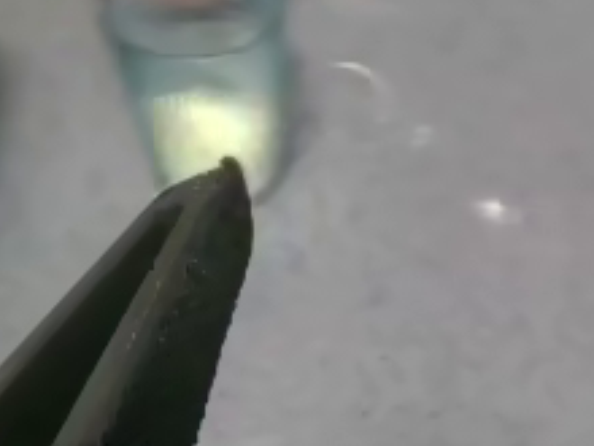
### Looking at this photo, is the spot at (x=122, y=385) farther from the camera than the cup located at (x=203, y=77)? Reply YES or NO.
NO

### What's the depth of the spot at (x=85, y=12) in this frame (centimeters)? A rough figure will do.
62 cm

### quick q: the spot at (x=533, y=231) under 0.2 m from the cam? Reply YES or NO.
NO

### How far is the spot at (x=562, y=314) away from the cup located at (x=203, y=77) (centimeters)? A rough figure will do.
21 cm

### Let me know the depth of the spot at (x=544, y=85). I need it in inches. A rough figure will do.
22 in

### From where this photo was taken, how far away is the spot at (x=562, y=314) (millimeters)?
434 mm

